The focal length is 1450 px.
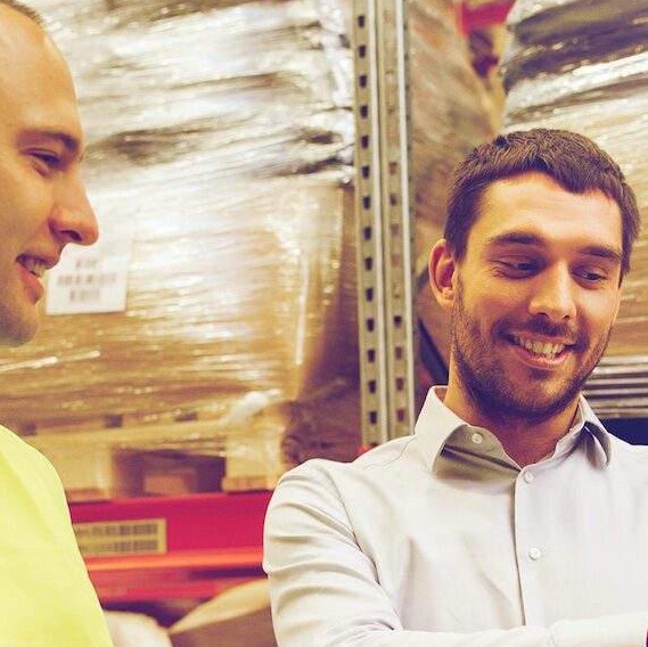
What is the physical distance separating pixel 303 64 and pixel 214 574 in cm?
95

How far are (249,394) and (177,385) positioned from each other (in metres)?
0.13

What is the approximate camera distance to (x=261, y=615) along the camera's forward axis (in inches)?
97.8

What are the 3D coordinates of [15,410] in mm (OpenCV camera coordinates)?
(-535, 151, 2509)

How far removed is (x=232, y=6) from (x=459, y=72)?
55 centimetres

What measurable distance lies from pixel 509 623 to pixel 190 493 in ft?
2.99

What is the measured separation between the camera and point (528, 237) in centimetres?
188

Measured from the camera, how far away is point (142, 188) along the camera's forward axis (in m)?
2.52

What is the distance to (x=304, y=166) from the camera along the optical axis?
2.47m

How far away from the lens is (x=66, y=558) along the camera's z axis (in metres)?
1.08

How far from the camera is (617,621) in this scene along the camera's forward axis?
1.33 meters

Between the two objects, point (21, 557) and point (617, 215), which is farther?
point (617, 215)

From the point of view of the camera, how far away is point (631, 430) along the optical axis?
7.64 ft

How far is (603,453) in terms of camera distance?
198 cm

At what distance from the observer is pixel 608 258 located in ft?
6.30

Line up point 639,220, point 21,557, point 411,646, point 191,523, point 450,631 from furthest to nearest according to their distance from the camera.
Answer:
point 191,523
point 639,220
point 450,631
point 411,646
point 21,557

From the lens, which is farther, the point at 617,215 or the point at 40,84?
the point at 617,215

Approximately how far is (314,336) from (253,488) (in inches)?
10.7

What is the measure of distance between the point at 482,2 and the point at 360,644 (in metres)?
2.76

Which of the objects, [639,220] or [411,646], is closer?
[411,646]

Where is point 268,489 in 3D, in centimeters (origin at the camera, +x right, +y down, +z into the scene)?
(-9, 28, 241)

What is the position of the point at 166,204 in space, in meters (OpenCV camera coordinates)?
(-0.27, -0.20, 2.48)

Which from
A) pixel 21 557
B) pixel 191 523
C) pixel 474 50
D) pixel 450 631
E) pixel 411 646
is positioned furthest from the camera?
pixel 474 50
